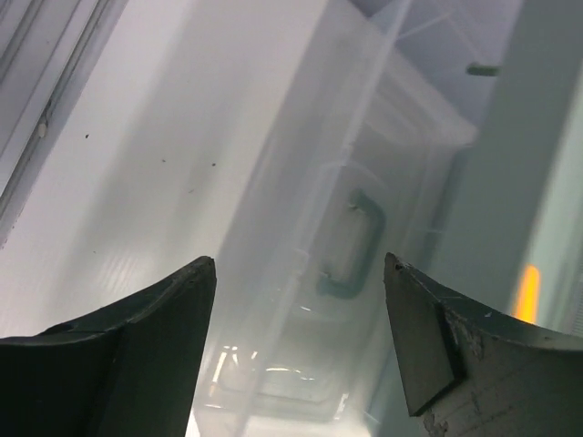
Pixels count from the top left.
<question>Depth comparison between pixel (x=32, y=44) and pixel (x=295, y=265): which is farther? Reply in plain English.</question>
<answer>Between pixel (x=32, y=44) and pixel (x=295, y=265), the object deeper in the scene is pixel (x=295, y=265).</answer>
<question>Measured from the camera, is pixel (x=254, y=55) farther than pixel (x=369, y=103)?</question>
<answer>No</answer>
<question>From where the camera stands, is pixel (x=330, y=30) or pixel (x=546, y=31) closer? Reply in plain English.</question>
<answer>From the camera's viewpoint, the closer of pixel (x=330, y=30) and pixel (x=546, y=31) is pixel (x=546, y=31).</answer>
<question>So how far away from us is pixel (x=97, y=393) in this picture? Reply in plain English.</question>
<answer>The image puts pixel (x=97, y=393) at a depth of 0.065 meters.</answer>
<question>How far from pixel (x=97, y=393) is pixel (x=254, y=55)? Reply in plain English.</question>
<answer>In the real scene, pixel (x=254, y=55) and pixel (x=97, y=393) are separated by 0.308 meters, point to point.</answer>
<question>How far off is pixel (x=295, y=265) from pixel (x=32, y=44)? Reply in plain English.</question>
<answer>The straight-line distance between pixel (x=32, y=44) and pixel (x=295, y=265) is 0.271 meters.</answer>
